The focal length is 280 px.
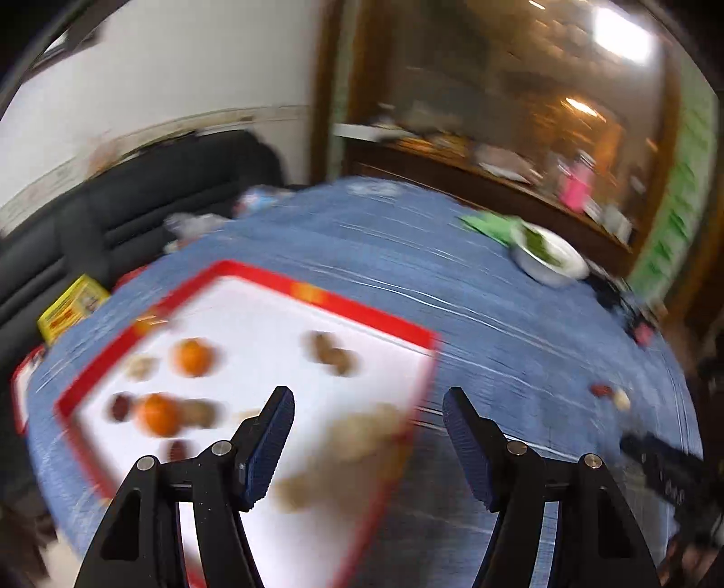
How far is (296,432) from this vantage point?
7.13 inches

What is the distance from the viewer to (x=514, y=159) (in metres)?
0.79

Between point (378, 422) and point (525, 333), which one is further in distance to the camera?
point (525, 333)

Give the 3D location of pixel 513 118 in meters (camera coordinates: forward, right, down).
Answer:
(0.689, 0.534, -0.724)

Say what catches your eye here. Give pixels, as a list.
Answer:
- yellow box [68,308]
- dark sofa [136,204]

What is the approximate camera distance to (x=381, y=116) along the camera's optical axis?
1.03 m

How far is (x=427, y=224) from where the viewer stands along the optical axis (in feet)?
1.62

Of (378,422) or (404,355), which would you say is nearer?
(378,422)

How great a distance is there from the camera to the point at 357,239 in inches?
16.04

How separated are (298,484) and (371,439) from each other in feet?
0.19

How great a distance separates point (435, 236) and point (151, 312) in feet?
1.42

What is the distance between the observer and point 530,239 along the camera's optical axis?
40.4 cm

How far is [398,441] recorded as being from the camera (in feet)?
0.57

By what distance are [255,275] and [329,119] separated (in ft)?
4.15

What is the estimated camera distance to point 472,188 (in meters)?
0.75

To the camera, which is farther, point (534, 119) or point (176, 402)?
point (534, 119)

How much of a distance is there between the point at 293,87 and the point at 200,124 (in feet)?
1.87

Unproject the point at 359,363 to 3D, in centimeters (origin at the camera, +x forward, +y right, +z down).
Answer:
(23.6, -0.4, 3.6)
